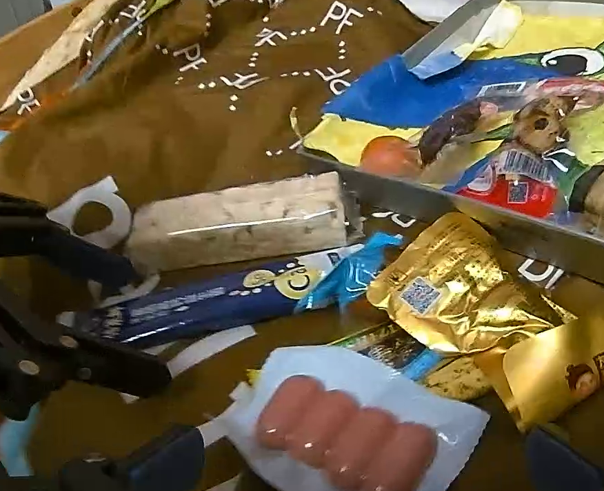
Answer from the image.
What's the distance to the blue pack located at <195, 303> from the camera position? Roughly is fine. Use a full sentence. Answer: The depth of the blue pack located at <195, 303> is 25 cm.
Estimate the distance from the camera to the spot at <131, 39>. Roughly is fine. Use a full sentence. Answer: The distance from the camera to the spot at <131, 39> is 44 cm.
Is the spot at <134, 236> less than 20 cm away from where the picture was taken? (yes/no) Answer: no
need distance the blue pack located at <195, 303> to the spot at <134, 236>
Roughly is fine. Use a full sentence. Answer: The direct distance between the blue pack located at <195, 303> and the spot at <134, 236> works out to 7 cm.
Work out how far the spot at <94, 359> is from the camera's viewpoint. Roughly is fine. Use a full sentence. Answer: From the viewpoint of this photo, the spot at <94, 359> is 18 cm away.
Can you tell how far the spot at <583, 403> is from the camera? Roughly is fine. Use a full sentence. Answer: Relative to the camera, the spot at <583, 403> sits at a depth of 16 cm.
What's the depth to the spot at <532, 22>? Roughly is fine. Use a full sentence. Answer: From the look of it, the spot at <532, 22> is 37 cm from the camera.
What's the depth of the spot at <237, 34> in this frame? Roughly is fine. Use a full sentence. Answer: The spot at <237, 34> has a depth from the camera of 45 cm.
